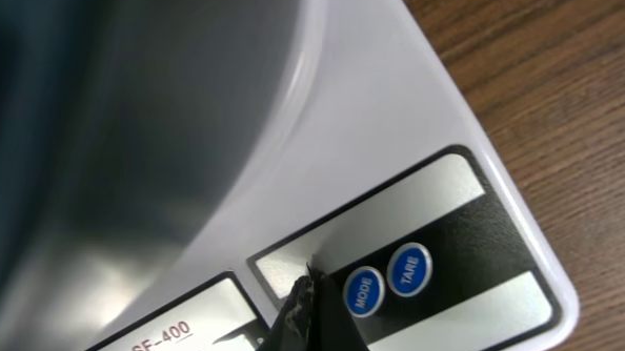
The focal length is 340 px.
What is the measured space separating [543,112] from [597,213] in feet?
0.110

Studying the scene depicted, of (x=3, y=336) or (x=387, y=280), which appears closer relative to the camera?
(x=387, y=280)

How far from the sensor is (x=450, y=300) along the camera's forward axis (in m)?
0.092

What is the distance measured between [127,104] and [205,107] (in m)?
0.026

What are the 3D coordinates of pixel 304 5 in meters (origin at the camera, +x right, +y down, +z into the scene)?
(-0.002, -0.046, 0.093)

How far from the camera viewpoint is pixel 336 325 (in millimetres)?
66

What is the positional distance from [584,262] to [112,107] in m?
0.150

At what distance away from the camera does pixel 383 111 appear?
90 mm

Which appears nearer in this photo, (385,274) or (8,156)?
(385,274)

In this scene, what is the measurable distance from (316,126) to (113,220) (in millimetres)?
71

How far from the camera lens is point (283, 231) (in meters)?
0.098

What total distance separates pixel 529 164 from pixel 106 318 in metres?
0.144

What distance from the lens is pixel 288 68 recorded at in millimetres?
94

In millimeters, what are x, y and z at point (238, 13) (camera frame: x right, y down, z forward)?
(-21, -46, 96)

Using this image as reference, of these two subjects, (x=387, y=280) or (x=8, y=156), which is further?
(x=8, y=156)

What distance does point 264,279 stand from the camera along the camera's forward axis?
101 millimetres

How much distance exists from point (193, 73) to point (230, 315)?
2.90 inches

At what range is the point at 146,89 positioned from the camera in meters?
0.103

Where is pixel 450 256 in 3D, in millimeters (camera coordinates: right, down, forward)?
(37, 22, 90)

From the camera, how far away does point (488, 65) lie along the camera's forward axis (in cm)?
10.3

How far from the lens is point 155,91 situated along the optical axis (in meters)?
0.103
